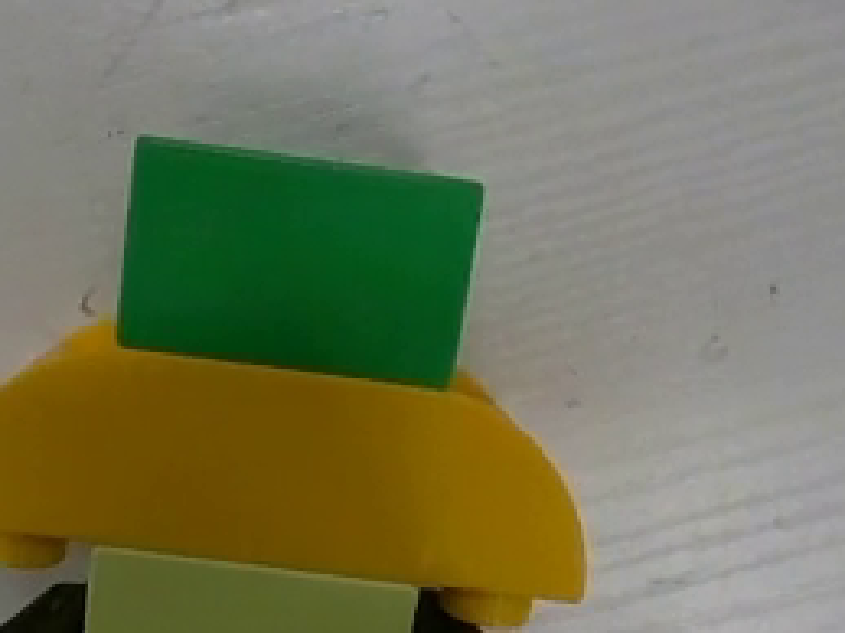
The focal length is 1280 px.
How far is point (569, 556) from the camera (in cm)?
12.5
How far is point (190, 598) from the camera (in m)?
0.123
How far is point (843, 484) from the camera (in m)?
0.152
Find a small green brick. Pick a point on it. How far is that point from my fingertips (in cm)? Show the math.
Where the fingertips would meet: at (239, 614), depth ~ 14.9 cm
Small green brick: at (262, 259), depth ~ 11.7 cm
Forward = object depth - fingertip depth = 11.7 - 14.9 = -3.2 cm
Right of the fingertips ~ 0.3 cm
Down from the fingertips ~ -3.6 cm
Total distance = sqrt(forward**2 + right**2 + down**2) = sqrt((-3.2)**2 + 0.3**2 + (-3.6)**2) = 4.8 cm
